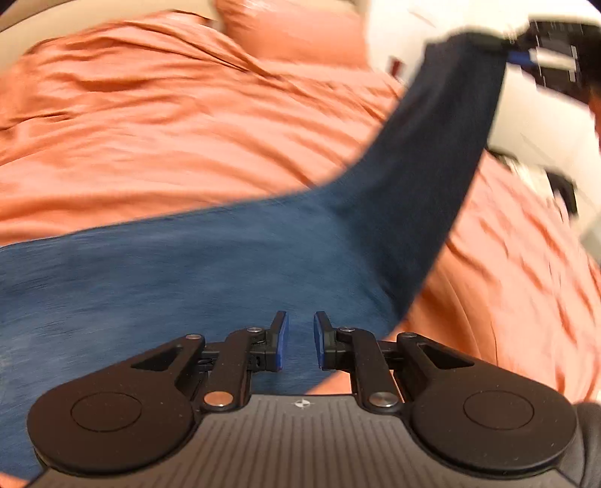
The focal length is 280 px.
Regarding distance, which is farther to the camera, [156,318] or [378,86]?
[378,86]

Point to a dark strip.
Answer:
(443, 158)

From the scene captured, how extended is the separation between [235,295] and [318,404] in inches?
8.29

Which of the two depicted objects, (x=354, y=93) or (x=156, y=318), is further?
(x=354, y=93)

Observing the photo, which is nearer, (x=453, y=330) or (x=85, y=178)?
(x=453, y=330)

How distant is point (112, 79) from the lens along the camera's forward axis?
0.477m

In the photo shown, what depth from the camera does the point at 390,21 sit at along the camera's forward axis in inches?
47.78

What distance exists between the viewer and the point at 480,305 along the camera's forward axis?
287 millimetres

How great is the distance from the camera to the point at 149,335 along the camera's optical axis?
0.212 meters

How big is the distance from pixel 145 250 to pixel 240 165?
0.633 ft

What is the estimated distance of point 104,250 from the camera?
0.251 m

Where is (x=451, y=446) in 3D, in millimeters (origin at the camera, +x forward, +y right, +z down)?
(40, 31, 40)

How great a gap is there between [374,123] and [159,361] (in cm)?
65.5

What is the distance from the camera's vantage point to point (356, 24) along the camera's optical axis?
94.4 centimetres

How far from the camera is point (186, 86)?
551 millimetres

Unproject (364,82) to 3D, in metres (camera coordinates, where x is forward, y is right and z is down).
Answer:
(0.847, 0.231, -0.601)

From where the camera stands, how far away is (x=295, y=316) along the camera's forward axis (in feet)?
0.842

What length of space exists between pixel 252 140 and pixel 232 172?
0.098 metres
